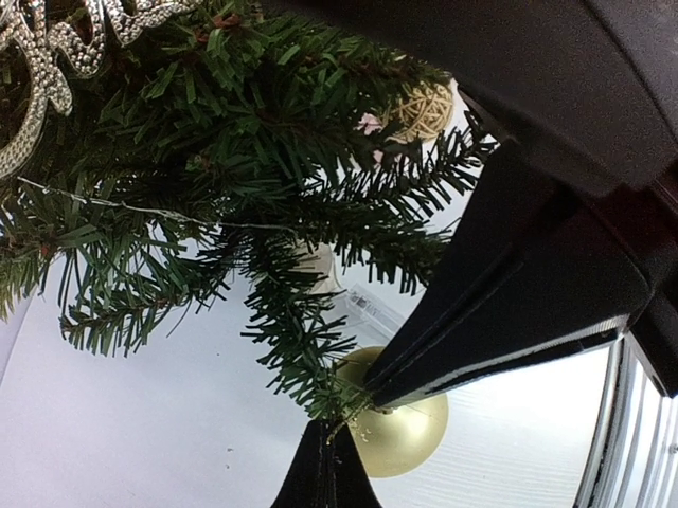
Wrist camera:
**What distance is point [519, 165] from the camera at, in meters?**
0.066

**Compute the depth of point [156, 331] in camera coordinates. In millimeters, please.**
353

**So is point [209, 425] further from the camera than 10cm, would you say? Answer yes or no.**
yes

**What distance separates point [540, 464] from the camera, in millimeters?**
252

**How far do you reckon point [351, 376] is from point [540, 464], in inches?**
11.1

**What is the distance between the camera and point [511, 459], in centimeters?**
25.9

